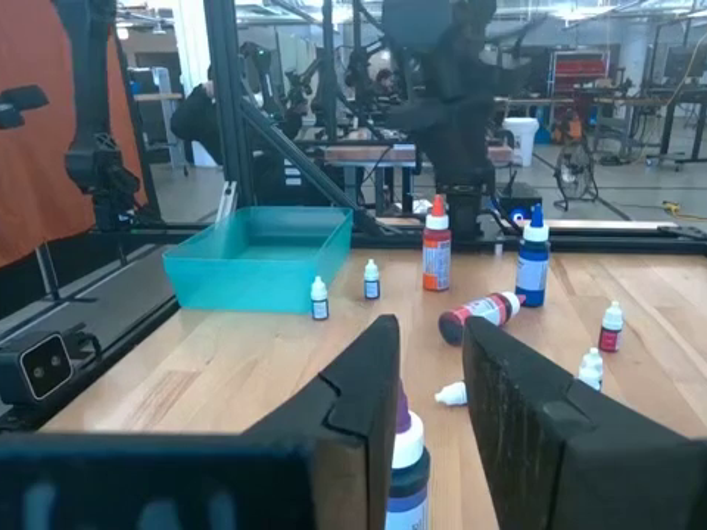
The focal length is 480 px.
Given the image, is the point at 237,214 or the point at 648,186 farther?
the point at 648,186

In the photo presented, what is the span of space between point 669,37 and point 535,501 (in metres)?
4.686

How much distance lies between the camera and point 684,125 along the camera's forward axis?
3922 mm

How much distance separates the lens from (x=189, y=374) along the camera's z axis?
0.454 meters

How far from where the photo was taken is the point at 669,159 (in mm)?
3830

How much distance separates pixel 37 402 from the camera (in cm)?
40.0

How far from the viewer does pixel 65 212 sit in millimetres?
2437

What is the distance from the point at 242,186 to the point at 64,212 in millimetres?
2054

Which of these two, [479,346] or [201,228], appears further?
[201,228]

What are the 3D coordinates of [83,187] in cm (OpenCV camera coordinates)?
(-43.2, -12.4, 80.0)

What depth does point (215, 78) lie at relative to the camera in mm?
733

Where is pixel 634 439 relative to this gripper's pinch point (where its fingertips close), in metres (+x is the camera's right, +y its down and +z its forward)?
(0.015, 0.003, -0.053)

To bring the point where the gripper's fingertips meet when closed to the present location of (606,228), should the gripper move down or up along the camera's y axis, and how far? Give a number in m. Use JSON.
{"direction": "up", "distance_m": 0.078}

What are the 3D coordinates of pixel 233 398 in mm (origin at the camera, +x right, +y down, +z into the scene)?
(-101, 113, 415)

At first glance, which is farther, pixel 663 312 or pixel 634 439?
pixel 663 312

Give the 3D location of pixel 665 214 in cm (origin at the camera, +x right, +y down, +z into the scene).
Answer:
(215.9, -35.2, 314.7)

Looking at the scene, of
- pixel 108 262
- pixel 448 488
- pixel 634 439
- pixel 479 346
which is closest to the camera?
pixel 634 439

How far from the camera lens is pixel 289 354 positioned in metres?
0.479

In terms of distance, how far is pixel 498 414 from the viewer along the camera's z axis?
81 millimetres

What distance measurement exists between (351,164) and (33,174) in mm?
1454

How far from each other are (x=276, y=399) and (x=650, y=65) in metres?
4.416

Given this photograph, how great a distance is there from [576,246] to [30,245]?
236.2cm

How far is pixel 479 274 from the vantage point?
65.7 cm

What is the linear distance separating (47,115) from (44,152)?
0.533 ft

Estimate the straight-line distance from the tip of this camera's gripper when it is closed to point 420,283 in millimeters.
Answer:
533

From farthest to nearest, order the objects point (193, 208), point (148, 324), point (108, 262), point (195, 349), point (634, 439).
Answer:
point (193, 208) > point (108, 262) > point (148, 324) > point (195, 349) > point (634, 439)

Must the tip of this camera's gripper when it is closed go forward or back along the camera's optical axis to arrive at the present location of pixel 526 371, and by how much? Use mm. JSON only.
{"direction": "back", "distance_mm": 33}
